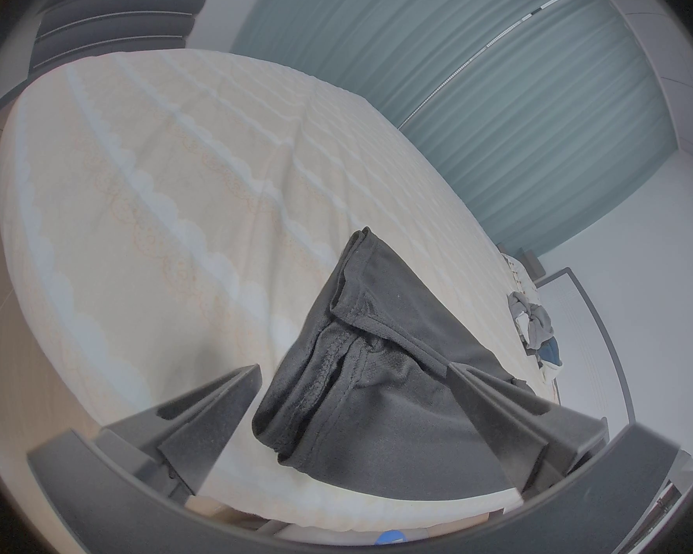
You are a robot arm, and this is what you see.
What's the camera depth reading for point x=247, y=314 in meters? Number only.
0.105
For this photo, is point x=436, y=239 or point x=348, y=246 closer to the camera?
point x=348, y=246
Which of point x=285, y=421 and point x=464, y=222 is at the greater distance from the camera?
point x=464, y=222
What is the direct line distance between point x=285, y=421 and point x=436, y=239 in meters? Number only.
0.379
